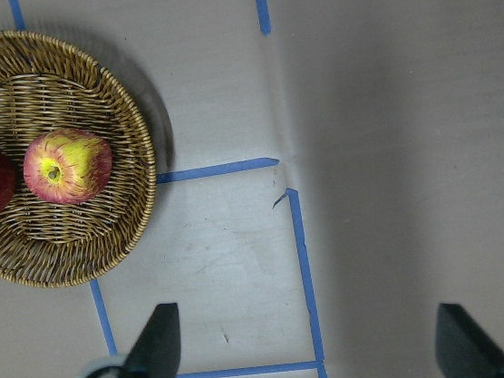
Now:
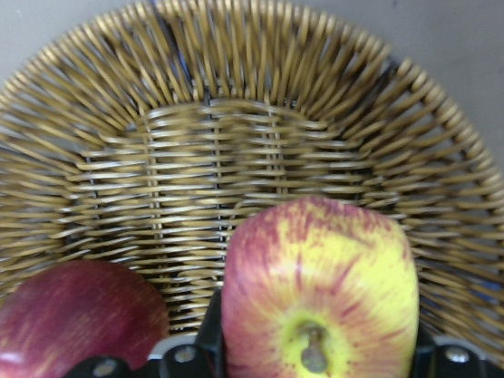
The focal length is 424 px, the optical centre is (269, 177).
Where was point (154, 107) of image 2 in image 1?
[14, 74]
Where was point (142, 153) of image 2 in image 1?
[8, 95]
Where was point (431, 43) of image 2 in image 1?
[141, 59]
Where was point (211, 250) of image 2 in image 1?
hidden
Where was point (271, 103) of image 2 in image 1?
[67, 79]
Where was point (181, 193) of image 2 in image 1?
[26, 117]
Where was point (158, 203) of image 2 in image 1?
[15, 121]
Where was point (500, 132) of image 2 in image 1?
[173, 103]
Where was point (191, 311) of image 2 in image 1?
hidden
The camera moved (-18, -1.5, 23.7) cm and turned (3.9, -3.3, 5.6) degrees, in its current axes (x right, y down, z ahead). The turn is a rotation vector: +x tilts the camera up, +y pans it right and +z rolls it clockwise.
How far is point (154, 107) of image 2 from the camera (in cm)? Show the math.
In image 1: (14, 74)
Lens distortion: small
Corrected for the turn = (14, 74) rotated by (-3.9, 3.3, -5.6) degrees = (42, 130)
Disparity in x = 42 - 154 = -112 px
Pixels from centre = 42 - 269 = -227 px
Depth = (focal length * move right - pixels from centre * move ahead) / disparity = (424 * (-18) - (-227) * 23.7) / (-112) = (-7632 - (-5379.9)) / (-112) = -2252.1 / (-112) = 20.1 cm
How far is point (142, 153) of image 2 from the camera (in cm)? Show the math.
In image 1: (8, 95)
Lens distortion: small
Corrected for the turn = (8, 95) rotated by (-3.9, 3.3, -5.6) degrees = (38, 150)
Disparity in x = 38 - 142 = -104 px
Pixels from centre = 38 - 269 = -231 px
Depth = (focal length * move right - pixels from centre * move ahead) / disparity = (424 * (-18) - (-231) * 23.7) / (-104) = (-7632 - (-5474.7)) / (-104) = -2157.3 / (-104) = 20.7 cm
